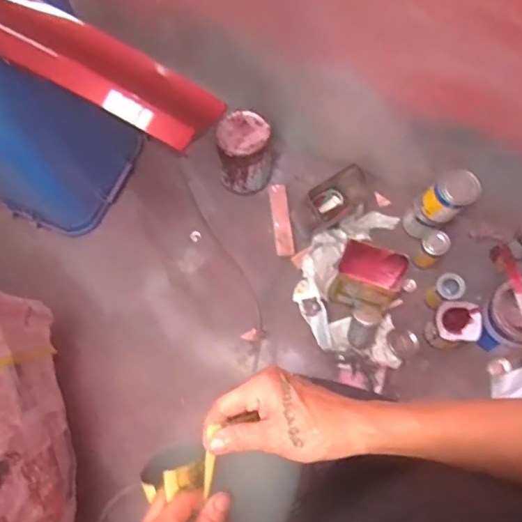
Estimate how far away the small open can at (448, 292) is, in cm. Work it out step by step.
Edge pixels: (424, 299), (465, 283)
Physical size ≈ 12.6 cm
Apparent size = √((465 - 424)² + (299 - 283)²) = 44 px
Focal length ≈ 500 px
Depth = focal length · physical size / apparent size = 500 · 12.6 / 44 = 143.2 cm
